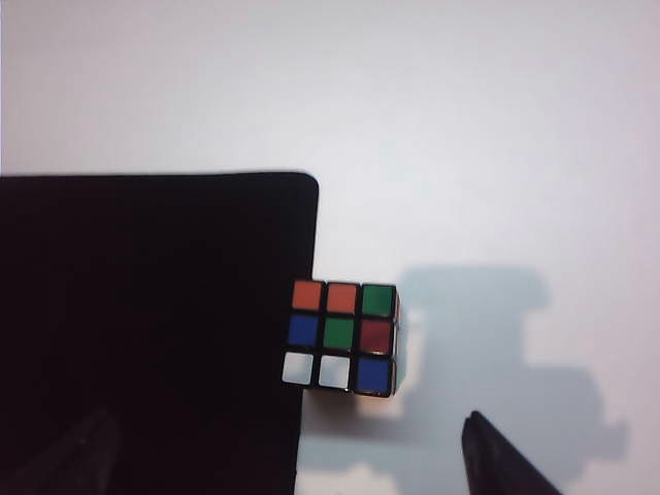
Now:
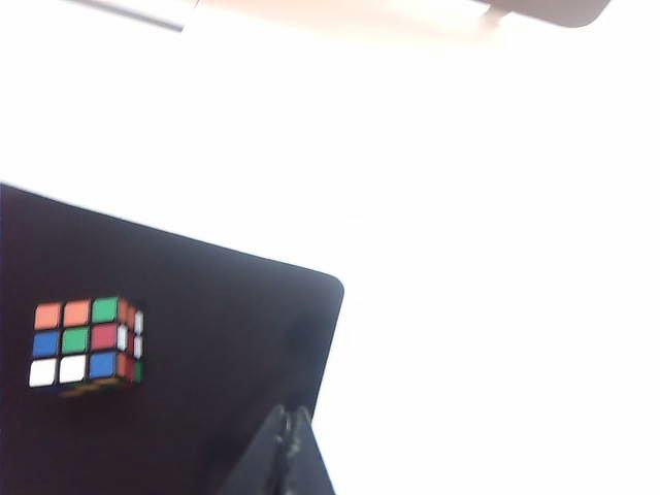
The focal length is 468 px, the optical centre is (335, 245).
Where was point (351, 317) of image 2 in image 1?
[333, 216]
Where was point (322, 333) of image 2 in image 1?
[301, 243]
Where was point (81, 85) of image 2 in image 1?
[4, 52]
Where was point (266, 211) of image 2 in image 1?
[213, 123]
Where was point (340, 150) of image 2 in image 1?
[285, 26]
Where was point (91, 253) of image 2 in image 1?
[39, 220]
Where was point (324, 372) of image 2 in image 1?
hidden
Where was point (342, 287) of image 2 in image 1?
[316, 183]
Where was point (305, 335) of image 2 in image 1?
[282, 250]
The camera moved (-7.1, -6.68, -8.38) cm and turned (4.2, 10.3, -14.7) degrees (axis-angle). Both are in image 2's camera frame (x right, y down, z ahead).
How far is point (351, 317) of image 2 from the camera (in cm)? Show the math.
Match in image 1: (333, 216)
Lens distortion: small
With the camera's turn undone = (333, 216) rotated by (-4.2, -10.3, 14.7) degrees = (252, 239)
Disparity in x = 252 − 351 = -99 px
Pixels from centre = 252 − 335 = -83 px
Depth = (focal length × move right − pixels from centre × move ahead) ÷ disparity = (468 × (-7.1) − (-83) × (-8.38)) ÷ (-99) = (-3322.8 − 695.54) ÷ (-99) = -4018.34 ÷ (-99) = 40.6 cm
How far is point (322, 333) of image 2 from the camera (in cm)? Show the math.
Match in image 1: (301, 243)
Lens distortion: small
With the camera's turn undone = (301, 243) rotated by (-4.2, -10.3, 14.7) degrees = (212, 258)
Disparity in x = 212 − 322 = -110 px
Pixels from centre = 212 − 335 = -123 px
Depth = (focal length × move right − pixels from centre × move ahead) ÷ disparity = (468 × (-7.1) − (-123) × (-8.38)) ÷ (-110) = (-3322.8 − 1030.74) ÷ (-110) = -4353.54 ÷ (-110) = 39.6 cm
